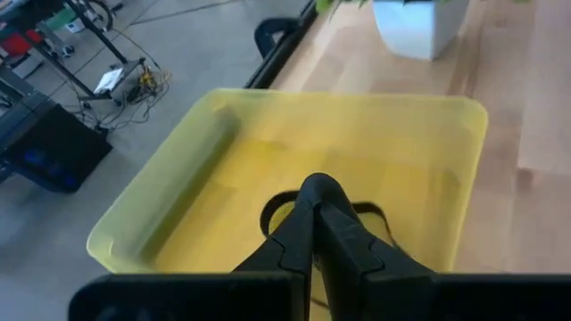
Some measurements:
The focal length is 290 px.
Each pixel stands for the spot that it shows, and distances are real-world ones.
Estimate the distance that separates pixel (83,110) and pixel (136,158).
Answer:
48.2 inches
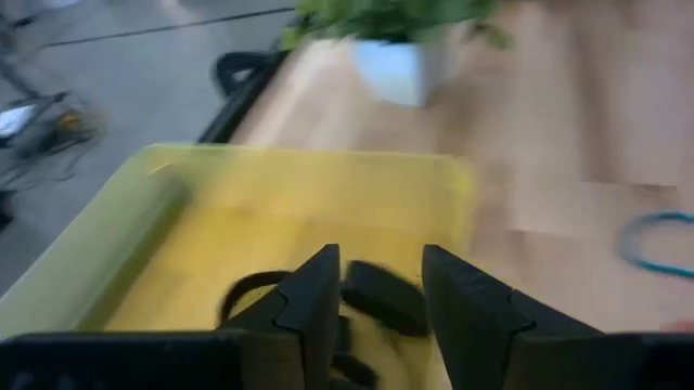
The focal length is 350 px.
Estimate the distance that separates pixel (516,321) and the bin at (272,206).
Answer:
9.3 inches
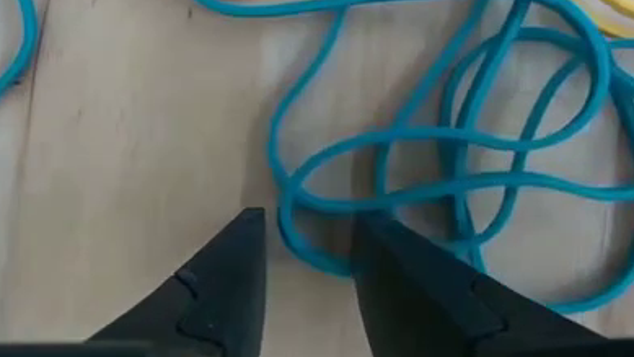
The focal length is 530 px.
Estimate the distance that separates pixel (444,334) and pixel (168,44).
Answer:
3.0 inches
